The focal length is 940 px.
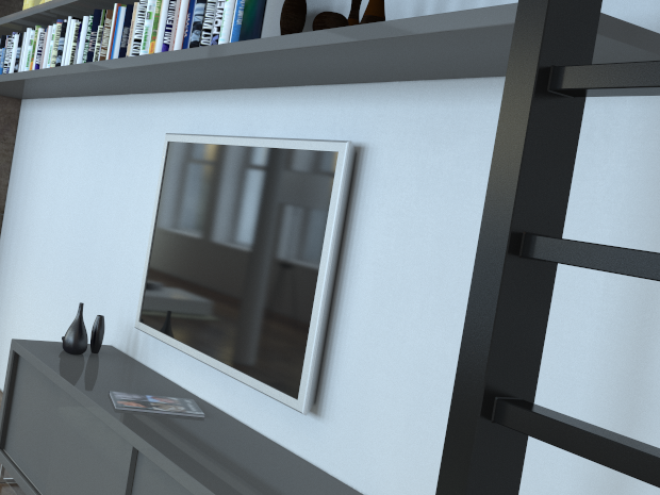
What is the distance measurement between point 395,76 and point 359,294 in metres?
0.62

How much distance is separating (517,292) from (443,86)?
109cm

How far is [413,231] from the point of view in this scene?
2.55 meters

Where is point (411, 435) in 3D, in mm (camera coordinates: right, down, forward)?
(208, 485, 2467)

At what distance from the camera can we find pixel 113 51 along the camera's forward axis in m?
3.59

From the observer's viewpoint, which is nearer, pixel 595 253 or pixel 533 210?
pixel 595 253

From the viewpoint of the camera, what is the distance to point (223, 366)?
10.5 feet

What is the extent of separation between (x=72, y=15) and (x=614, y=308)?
3137 millimetres

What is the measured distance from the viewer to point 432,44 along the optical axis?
2.06 m

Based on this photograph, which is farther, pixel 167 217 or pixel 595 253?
pixel 167 217

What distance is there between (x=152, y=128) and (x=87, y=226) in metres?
0.79

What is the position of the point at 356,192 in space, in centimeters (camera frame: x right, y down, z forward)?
(8, -16, 279)

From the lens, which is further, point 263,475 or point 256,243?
point 256,243

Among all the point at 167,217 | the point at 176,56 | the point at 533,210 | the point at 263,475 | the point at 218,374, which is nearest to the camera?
the point at 533,210

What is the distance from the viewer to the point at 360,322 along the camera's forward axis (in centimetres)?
270

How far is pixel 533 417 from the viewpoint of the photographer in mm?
1477

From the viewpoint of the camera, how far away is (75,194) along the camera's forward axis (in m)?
4.81

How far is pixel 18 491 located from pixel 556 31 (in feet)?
10.4

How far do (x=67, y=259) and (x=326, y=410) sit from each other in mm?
2446

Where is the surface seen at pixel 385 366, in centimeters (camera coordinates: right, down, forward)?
(15, 32, 258)

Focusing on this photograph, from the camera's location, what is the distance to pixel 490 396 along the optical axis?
1538 mm

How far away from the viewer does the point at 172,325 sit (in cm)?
355

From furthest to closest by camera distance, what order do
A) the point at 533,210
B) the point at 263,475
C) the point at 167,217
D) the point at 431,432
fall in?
1. the point at 167,217
2. the point at 263,475
3. the point at 431,432
4. the point at 533,210
